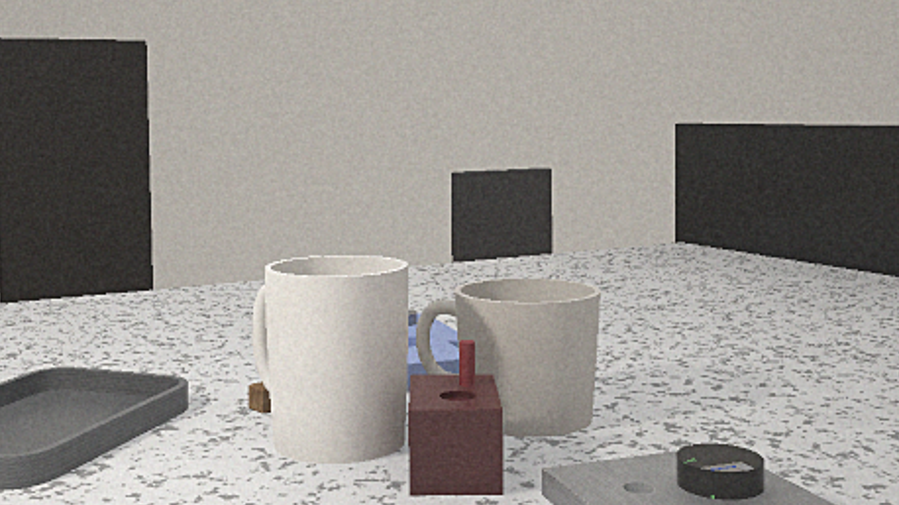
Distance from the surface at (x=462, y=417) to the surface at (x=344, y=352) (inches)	3 inches
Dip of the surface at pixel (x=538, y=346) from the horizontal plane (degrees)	86 degrees
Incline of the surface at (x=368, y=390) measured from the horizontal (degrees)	88 degrees
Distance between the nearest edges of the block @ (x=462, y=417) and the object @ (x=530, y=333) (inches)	1 inch
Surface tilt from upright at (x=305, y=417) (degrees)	3 degrees
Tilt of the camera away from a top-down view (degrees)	82 degrees
